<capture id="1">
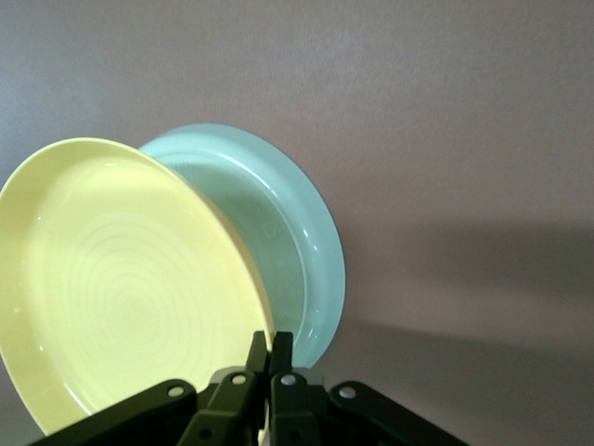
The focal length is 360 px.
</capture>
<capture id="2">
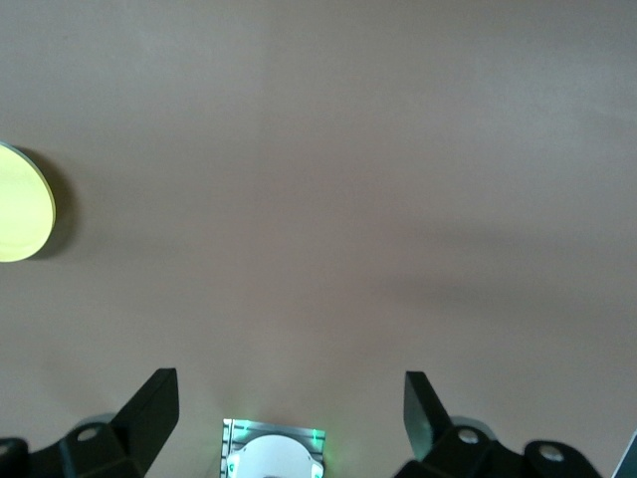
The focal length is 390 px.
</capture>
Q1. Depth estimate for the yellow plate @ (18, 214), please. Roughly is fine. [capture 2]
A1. 60 cm

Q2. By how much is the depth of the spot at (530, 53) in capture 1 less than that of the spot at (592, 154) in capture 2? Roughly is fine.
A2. 41 cm

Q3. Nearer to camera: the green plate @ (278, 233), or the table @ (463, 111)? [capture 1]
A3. The table

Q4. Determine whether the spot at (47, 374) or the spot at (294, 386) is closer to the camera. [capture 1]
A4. The spot at (294, 386)

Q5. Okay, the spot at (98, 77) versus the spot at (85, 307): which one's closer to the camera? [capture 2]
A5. The spot at (98, 77)

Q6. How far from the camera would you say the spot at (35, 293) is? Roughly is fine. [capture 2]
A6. 65 cm

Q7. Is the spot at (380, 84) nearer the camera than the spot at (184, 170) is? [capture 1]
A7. Yes

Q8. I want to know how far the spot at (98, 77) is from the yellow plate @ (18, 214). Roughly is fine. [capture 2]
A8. 26 cm

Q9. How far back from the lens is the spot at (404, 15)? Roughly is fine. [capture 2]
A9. 52 cm

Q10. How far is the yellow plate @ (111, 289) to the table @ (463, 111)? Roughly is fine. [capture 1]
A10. 20 cm

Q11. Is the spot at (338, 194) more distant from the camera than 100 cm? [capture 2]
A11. No

